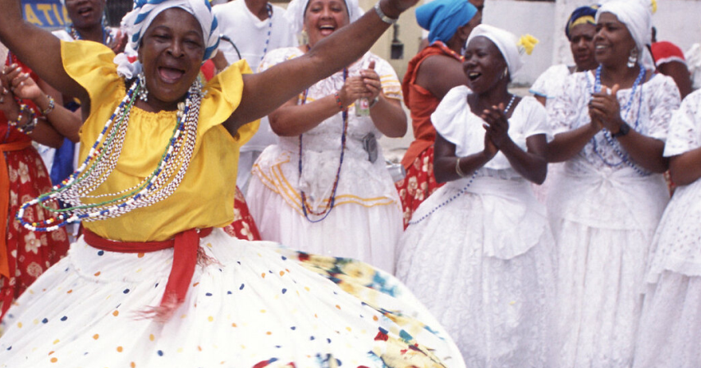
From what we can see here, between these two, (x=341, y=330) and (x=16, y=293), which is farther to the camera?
(x=16, y=293)

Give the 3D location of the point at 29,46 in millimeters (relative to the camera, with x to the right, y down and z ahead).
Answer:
(-1156, -495, 3055)

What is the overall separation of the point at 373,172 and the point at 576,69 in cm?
224

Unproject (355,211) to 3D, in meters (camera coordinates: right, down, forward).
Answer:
(0.03, 0.14, 4.40)

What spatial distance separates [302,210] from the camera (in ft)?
14.3

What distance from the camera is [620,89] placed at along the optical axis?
15.1ft

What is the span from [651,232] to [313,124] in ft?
5.96

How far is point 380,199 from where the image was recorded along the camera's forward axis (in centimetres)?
445

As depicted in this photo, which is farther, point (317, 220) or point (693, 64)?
point (693, 64)

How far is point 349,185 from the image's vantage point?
4.39 metres

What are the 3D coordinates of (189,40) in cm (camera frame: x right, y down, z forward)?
(-58, -51, 307)

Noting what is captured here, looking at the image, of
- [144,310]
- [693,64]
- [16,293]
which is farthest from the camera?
[693,64]

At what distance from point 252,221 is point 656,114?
2147 millimetres

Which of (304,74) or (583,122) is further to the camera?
(583,122)

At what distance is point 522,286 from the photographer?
14.0ft

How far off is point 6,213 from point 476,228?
7.60 feet

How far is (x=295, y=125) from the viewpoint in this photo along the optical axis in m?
4.21

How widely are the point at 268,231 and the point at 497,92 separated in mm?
1380

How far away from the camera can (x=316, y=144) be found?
442 cm

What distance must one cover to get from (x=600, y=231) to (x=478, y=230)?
0.66 metres

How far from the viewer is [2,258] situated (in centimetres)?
407

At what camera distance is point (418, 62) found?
212 inches

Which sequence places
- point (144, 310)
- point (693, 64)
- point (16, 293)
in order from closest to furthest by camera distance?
point (144, 310)
point (16, 293)
point (693, 64)
